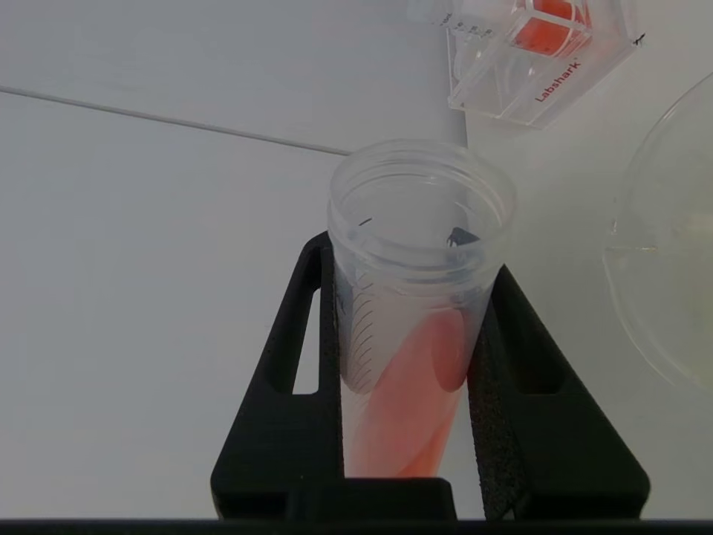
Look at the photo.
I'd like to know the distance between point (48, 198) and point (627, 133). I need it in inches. About 15.0 in, straight-line.
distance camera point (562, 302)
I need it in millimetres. 330 mm.
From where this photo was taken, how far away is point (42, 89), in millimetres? I'd say 355 mm.
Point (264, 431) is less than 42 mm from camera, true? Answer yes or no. No
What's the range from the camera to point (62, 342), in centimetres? Point (62, 342) sits about 30.3 cm away.
